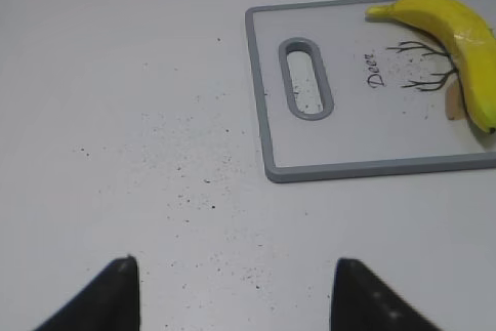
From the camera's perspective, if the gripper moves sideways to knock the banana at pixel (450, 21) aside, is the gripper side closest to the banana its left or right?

right

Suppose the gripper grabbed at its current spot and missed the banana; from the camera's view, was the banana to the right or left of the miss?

right

